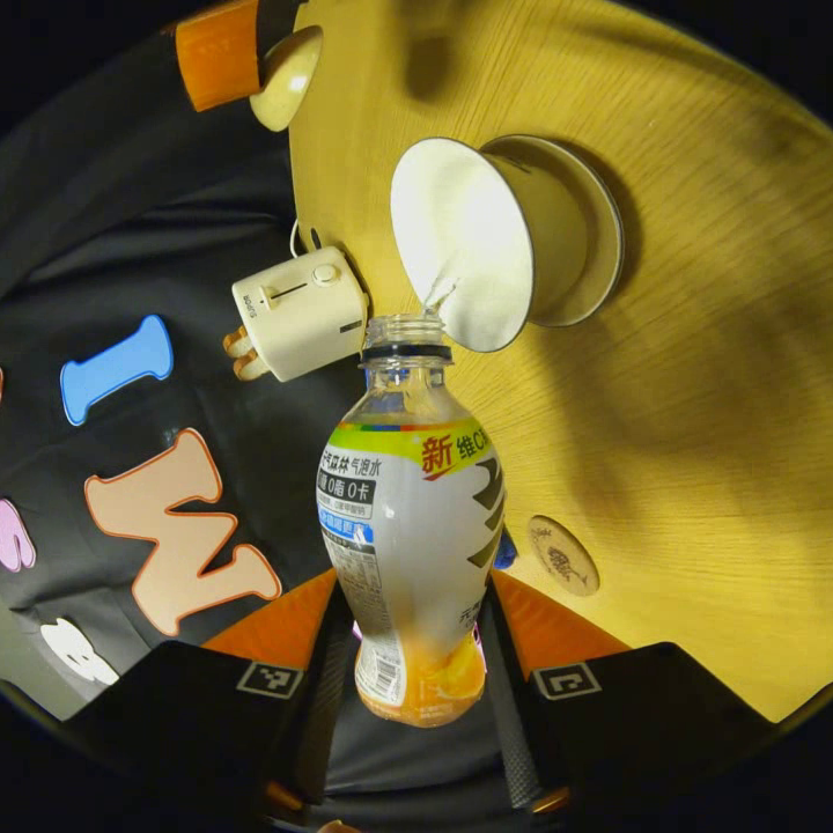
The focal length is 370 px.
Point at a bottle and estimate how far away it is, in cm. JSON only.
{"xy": [411, 484], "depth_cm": 8.9}
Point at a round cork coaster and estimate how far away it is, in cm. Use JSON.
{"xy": [560, 551], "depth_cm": 32.4}
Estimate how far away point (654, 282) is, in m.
0.12
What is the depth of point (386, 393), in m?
0.10
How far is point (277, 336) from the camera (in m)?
0.38
